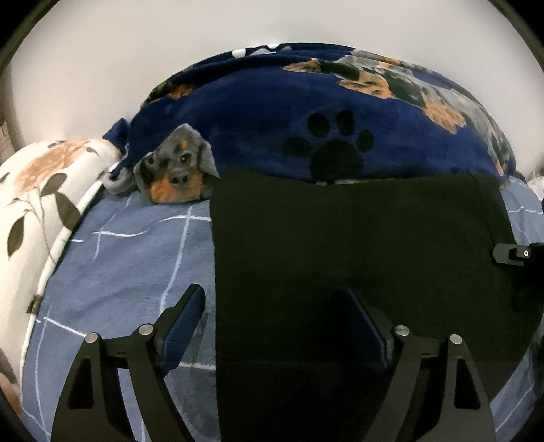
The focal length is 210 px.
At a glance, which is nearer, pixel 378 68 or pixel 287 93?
pixel 287 93

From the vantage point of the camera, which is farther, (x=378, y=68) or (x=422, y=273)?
(x=378, y=68)

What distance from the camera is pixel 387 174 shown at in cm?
18.5

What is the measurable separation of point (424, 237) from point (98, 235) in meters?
0.321

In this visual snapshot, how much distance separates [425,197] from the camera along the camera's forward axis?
0.143 m

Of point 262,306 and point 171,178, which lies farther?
point 171,178

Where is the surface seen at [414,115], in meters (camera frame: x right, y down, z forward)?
(0.150, -0.120, 0.158)

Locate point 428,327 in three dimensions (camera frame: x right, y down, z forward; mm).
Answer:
(96, 60, 91)

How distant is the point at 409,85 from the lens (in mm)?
174

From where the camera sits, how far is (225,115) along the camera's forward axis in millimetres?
175

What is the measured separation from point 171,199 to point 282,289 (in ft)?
0.511

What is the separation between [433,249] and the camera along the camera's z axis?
119 millimetres

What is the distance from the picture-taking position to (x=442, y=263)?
11.2 cm

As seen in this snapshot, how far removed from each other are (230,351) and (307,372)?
0.043 metres

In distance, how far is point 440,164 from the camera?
0.171 metres

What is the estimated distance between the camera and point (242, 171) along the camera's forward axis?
0.592ft

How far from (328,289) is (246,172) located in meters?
0.119

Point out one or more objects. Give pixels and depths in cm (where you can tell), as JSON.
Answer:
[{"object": "floral pillow", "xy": [44, 183]}, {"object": "black pants", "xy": [357, 258], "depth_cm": 12.5}, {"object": "blue checked sheet", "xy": [136, 258], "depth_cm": 15.8}]
